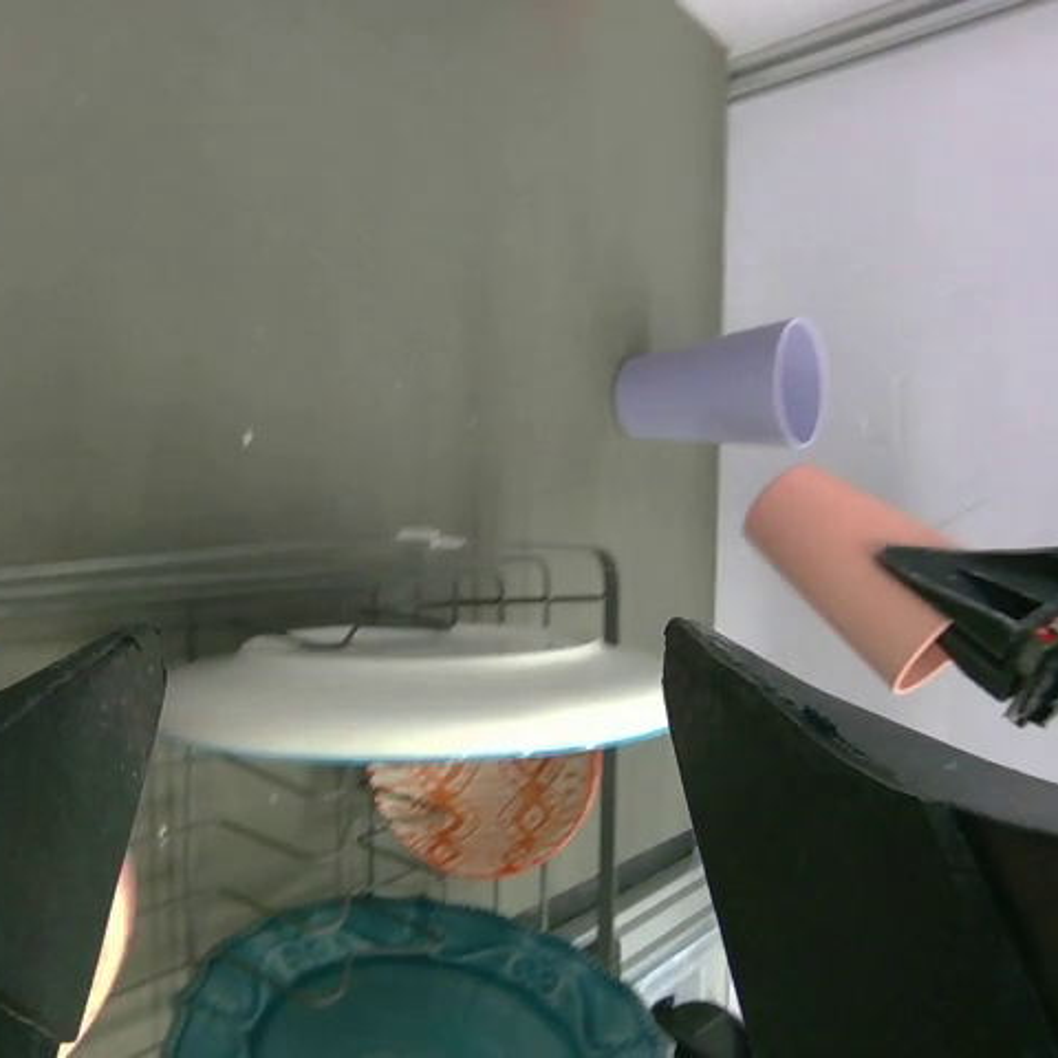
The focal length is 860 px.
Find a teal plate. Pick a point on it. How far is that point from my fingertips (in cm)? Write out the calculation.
Where the fingertips would meet: at (409, 641), depth ≈ 14.9 cm
Teal plate: at (371, 975), depth ≈ 39.8 cm
Ahead = object depth − fingertip depth = 39.8 − 14.9 = 24.9 cm
Right of the fingertips ≈ -1.6 cm
Down from the fingertips ≈ 18.8 cm
Distance = √(ahead² + right² + down²) = √(24.9² + (-1.6)² + 18.8²) = 31.2 cm
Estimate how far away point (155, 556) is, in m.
0.38
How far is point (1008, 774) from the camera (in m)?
0.08
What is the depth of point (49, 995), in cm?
10.4
